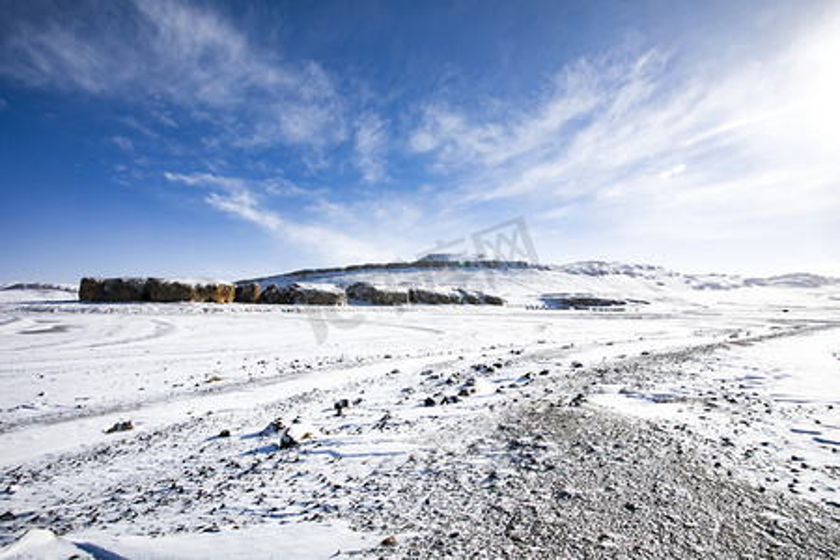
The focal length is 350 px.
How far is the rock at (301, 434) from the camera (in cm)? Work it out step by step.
Opposite edges: (278, 444), (318, 431)
Real span ~ 40.3 cm
Span in pixels = sqrt((318 - 278)**2 + (444 - 431)**2) = 42 px
Depth = focal length * real span / span in pixels = 350 * 40.3 / 42 = 335.8 cm
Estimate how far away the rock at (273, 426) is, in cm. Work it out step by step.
Opposite edges: (260, 434), (284, 422)
Real span ~ 28.6 cm
Span in pixels = sqrt((284 - 260)**2 + (434 - 422)**2) = 27 px
Depth = focal length * real span / span in pixels = 350 * 28.6 / 27 = 370.7 cm
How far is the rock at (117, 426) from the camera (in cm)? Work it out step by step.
Opposite edges: (104, 431), (134, 426)
Real span ~ 32.9 cm
Span in pixels = sqrt((134 - 104)**2 + (431 - 426)**2) = 30 px
Depth = focal length * real span / span in pixels = 350 * 32.9 / 30 = 383.8 cm
